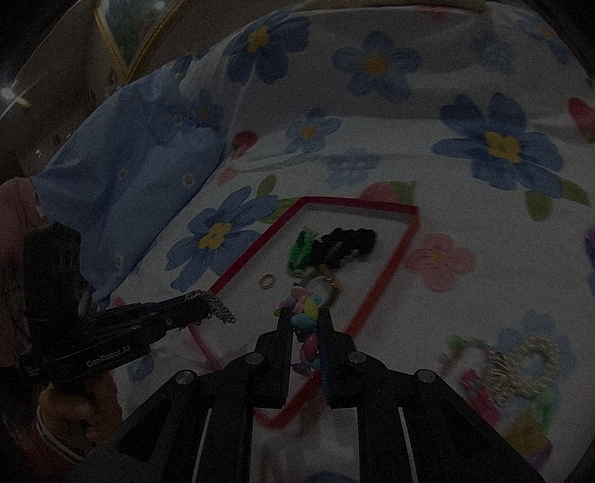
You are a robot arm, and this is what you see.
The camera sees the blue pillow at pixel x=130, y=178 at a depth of 58.8 centimeters.
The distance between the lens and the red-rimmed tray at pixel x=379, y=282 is 21.0 centimeters.
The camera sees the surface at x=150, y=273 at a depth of 45.0 centimeters.
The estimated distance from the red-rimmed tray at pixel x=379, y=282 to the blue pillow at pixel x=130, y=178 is 81.3 centimeters.
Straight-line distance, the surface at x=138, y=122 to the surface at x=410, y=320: 98.6 centimeters.
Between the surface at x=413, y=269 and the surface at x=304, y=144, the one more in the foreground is the surface at x=413, y=269.
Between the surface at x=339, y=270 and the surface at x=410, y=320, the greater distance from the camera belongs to the surface at x=339, y=270.
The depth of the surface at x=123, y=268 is 48.6 centimeters.
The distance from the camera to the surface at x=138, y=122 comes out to 58.5 centimeters.
